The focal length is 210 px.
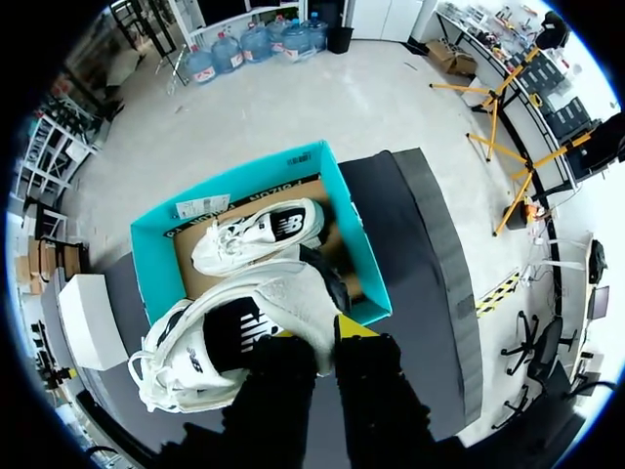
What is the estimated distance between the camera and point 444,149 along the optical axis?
1359 mm

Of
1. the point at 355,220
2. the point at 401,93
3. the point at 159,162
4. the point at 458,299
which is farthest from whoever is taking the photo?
the point at 401,93

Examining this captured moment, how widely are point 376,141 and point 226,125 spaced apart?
1161 mm

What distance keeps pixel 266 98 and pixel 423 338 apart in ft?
5.99

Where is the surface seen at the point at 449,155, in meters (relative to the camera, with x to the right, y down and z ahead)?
(0.998, -0.689, 1.353)

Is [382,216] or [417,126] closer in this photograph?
[382,216]

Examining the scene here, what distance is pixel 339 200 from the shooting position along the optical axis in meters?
0.34

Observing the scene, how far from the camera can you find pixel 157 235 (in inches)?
13.38

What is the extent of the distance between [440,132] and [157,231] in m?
1.93

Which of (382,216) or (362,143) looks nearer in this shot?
(382,216)

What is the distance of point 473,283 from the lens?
4.040 feet

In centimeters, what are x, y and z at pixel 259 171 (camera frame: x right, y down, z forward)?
(-11.2, -11.4, 31.4)

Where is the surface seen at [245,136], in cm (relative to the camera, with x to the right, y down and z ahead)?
(-59.6, -76.1, 127.7)

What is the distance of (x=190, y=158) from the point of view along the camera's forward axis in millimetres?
1231

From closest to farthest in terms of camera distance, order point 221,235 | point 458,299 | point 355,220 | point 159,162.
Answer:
point 355,220 → point 221,235 → point 458,299 → point 159,162

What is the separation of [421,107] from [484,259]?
1.40m

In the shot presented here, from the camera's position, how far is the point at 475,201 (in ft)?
4.30

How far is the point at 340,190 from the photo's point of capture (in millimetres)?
311

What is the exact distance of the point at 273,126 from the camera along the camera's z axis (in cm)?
129.9

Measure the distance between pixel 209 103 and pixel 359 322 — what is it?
201.7 centimetres

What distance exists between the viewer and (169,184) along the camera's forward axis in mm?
1199

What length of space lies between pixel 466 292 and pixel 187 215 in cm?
68.3

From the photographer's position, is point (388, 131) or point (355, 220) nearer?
point (355, 220)
